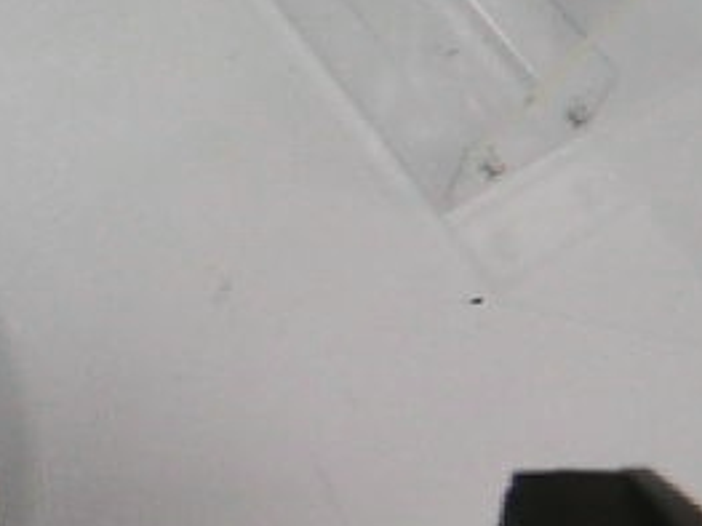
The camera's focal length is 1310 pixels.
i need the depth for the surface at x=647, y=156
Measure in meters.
0.398 m
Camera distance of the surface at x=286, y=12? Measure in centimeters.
40.1 cm
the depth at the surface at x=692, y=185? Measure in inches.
15.6 in
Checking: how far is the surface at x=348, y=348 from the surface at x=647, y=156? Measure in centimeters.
11.0 cm
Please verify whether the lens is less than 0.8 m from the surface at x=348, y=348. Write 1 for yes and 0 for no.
1
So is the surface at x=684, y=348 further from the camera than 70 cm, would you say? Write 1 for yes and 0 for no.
0
